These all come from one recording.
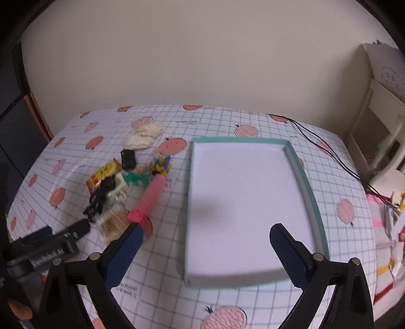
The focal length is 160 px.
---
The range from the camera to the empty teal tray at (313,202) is 23.3 centimeters.
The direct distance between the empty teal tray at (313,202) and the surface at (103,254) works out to 30.6 centimeters.
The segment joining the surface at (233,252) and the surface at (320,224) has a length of 16.0 centimeters.
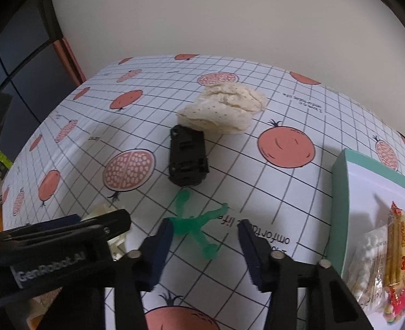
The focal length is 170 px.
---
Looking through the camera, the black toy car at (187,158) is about 14.5 centimeters away.
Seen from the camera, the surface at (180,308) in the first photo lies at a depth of 16.6 centimeters.
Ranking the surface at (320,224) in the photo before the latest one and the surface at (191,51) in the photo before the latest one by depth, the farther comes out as the surface at (191,51) in the photo before the latest one.
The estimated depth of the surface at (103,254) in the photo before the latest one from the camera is 6.4 centimeters.
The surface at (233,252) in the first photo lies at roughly 21.8 centimeters from the camera.
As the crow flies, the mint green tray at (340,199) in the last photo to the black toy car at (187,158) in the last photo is 14.3 centimeters.
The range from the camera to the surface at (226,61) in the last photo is 31.5 centimeters.
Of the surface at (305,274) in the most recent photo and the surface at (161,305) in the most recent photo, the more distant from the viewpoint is the surface at (161,305) in the most recent photo.
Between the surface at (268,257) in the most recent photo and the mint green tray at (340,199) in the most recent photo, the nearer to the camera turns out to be the surface at (268,257) in the most recent photo.
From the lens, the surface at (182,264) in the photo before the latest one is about 21.0 centimeters away.
